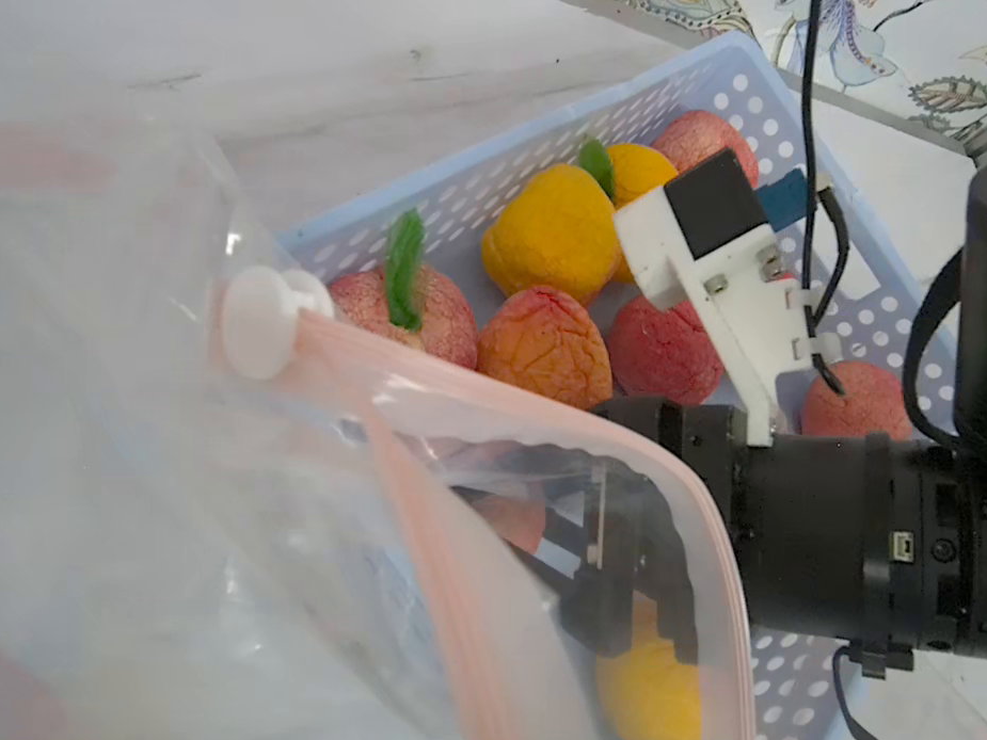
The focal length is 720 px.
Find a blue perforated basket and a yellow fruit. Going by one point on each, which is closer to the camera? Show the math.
Blue perforated basket: at (719, 78), depth ≈ 40.2 cm
Yellow fruit: at (548, 242), depth ≈ 30.8 cm
Comparison: 30.8 < 40.2
Closer: yellow fruit
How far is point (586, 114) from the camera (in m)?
0.311
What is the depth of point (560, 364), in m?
0.278
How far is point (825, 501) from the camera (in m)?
0.187
